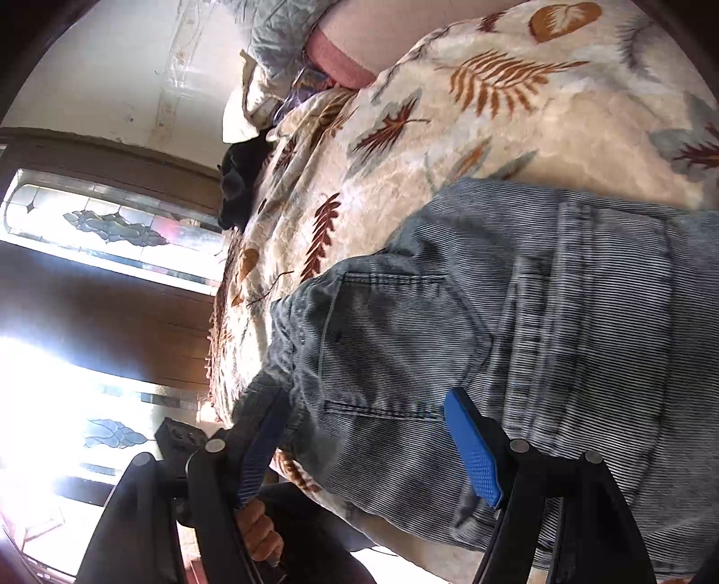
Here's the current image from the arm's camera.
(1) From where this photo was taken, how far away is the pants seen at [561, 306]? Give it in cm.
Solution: 11.2 centimetres
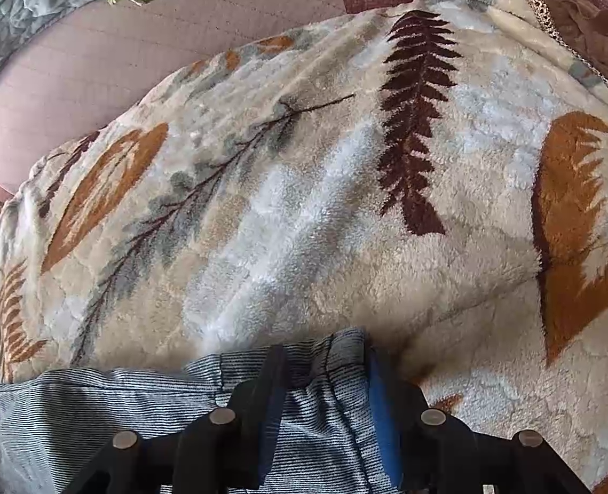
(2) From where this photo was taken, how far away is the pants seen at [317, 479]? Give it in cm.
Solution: 10.2 centimetres
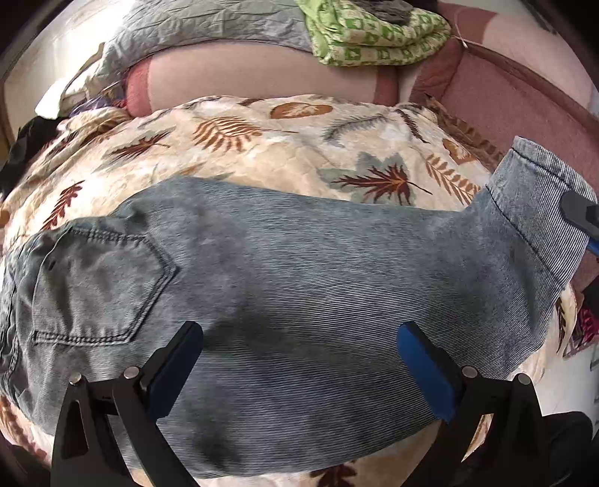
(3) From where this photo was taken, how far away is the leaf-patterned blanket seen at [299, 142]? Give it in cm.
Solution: 26.5 centimetres
